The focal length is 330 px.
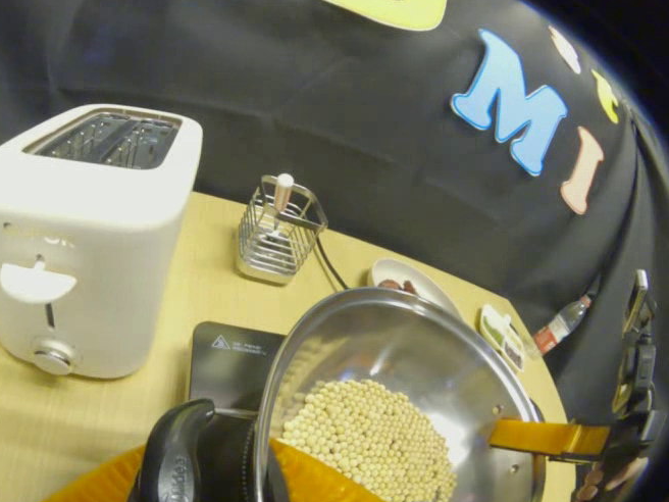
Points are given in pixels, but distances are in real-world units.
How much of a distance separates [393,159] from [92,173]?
0.553m

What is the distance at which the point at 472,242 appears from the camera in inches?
32.33

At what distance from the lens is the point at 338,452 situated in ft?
0.597

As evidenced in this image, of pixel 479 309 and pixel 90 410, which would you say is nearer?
pixel 90 410

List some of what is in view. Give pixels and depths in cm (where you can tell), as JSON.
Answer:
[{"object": "black induction cooktop", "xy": [237, 362], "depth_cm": 20.8}, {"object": "wire basket", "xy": [281, 231]}, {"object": "steel pot", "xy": [408, 353], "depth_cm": 26.7}, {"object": "white toaster", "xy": [78, 231], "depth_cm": 10.8}]

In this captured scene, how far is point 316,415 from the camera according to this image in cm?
19.6

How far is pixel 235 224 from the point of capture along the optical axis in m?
0.463

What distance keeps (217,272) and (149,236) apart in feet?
0.773

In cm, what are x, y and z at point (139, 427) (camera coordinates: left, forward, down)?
(12.8, 16.5, 14.0)

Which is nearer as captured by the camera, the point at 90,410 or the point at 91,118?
the point at 90,410

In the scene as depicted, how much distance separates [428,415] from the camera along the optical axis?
264 millimetres

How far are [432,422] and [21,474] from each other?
0.338 m

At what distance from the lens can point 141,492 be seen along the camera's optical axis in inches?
2.32

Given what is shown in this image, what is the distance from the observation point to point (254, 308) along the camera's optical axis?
0.339m

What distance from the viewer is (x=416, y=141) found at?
59.1 cm

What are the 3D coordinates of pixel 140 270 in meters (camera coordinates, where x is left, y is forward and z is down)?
(0.094, 0.138, 0.009)

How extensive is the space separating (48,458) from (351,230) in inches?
25.02

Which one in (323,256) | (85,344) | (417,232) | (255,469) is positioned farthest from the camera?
(417,232)
